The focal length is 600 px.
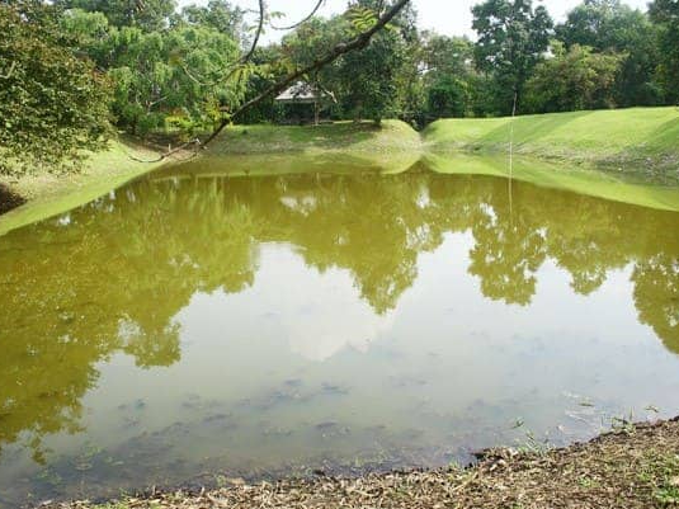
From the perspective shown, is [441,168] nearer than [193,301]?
No

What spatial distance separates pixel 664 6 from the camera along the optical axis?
29.5m

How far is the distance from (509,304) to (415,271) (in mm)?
2593

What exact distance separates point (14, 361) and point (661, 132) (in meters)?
29.9

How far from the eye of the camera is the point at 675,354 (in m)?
8.20

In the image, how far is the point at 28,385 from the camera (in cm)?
763

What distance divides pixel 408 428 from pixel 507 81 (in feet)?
175

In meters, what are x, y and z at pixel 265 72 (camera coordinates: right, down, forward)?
(-0.34, -0.83, 2.74)

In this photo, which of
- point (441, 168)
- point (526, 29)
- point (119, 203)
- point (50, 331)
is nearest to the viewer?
point (50, 331)

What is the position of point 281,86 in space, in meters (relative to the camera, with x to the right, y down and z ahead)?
(-0.25, -0.71, 2.51)

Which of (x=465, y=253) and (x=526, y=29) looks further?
(x=526, y=29)

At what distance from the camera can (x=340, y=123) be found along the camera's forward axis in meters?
51.3

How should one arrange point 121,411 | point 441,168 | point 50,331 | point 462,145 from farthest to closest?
point 462,145, point 441,168, point 50,331, point 121,411

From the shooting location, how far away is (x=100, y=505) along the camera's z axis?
5.08 metres

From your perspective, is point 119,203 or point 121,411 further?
point 119,203

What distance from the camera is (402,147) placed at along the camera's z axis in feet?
154

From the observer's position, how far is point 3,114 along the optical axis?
51.7 ft

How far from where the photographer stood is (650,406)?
674 cm

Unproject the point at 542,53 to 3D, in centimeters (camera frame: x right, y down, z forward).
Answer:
(1938, -1914, 5659)

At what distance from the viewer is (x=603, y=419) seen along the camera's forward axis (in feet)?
21.3

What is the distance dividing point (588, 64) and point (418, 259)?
3988 centimetres

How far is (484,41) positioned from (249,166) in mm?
34562

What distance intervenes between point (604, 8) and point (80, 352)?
64587mm
